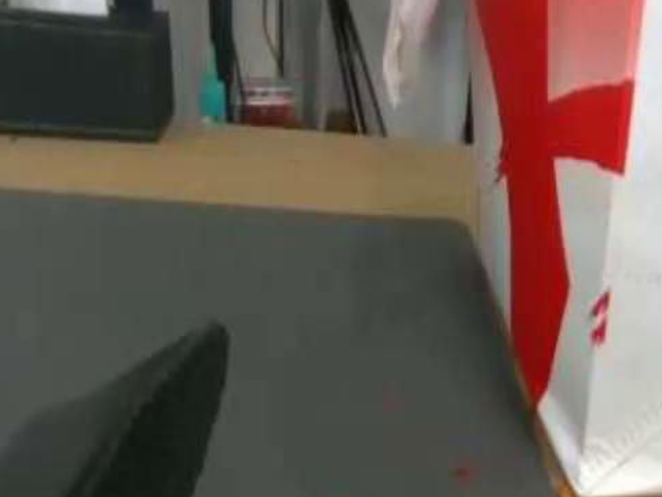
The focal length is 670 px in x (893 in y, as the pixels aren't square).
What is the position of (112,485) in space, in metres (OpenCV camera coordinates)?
(-0.027, 0.022, 0.086)

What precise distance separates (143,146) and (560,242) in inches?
22.18

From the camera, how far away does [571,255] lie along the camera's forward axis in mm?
303

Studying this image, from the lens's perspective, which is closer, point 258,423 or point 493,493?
point 493,493

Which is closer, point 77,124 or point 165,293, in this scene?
point 165,293

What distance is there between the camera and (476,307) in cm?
48.9

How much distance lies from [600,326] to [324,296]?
240mm

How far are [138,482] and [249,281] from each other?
0.422 meters

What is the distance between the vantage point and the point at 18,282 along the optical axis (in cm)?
49.5

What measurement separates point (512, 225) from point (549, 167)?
4.5 cm

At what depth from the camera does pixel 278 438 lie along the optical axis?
35.9cm

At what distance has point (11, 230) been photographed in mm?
564

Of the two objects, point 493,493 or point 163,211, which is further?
point 163,211

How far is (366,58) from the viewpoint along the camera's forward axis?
9.407 feet

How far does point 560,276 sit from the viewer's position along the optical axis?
1.019ft

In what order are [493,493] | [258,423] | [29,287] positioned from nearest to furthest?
[493,493], [258,423], [29,287]

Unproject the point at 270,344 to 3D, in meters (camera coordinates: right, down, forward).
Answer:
(-0.036, 0.047, 0.438)

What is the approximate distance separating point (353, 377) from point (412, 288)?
122mm

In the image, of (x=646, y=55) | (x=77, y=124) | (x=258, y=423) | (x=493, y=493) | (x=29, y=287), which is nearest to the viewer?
(x=646, y=55)

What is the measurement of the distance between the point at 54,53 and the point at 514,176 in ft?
1.873

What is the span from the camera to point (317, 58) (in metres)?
2.883

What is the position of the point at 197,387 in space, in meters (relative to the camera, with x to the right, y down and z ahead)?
(-0.021, 0.017, 0.111)

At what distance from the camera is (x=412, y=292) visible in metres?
0.505
